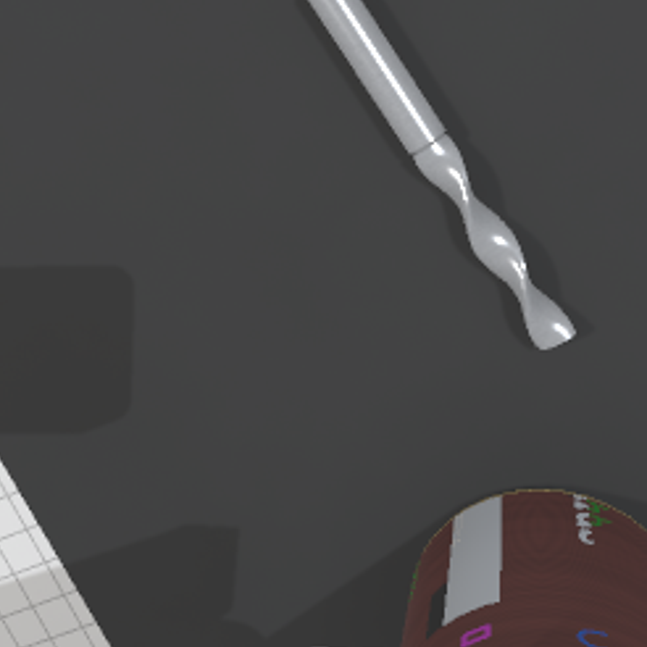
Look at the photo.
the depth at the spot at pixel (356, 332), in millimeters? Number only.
253

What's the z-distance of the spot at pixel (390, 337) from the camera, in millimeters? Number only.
252

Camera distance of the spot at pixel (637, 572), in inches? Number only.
9.0

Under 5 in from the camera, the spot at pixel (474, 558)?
No

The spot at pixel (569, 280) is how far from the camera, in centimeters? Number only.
23.7

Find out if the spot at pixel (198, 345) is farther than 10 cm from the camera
Yes

